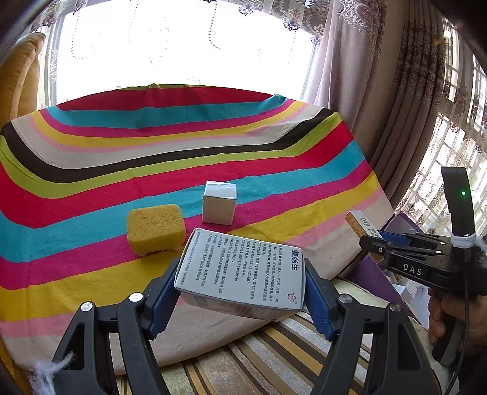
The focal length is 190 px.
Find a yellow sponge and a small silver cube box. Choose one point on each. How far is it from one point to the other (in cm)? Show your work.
Yellow sponge: pixel (155, 229), depth ≈ 18.3 cm
Small silver cube box: pixel (219, 201), depth ≈ 22.2 cm
Offset in the image plane ≈ 7.1 cm
Depth offset = 22.2 - 18.3 = 3.9 cm
Straight-line distance = √(offset in the image plane² + depth offset²) = √(7.1² + 3.9²) = 8.1 cm
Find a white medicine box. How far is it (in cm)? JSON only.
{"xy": [243, 270], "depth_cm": 9.3}
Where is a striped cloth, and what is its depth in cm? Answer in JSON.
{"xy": [182, 145], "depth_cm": 42.2}
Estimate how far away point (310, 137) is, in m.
0.503
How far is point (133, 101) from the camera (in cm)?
41.4
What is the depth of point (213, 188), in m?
0.229
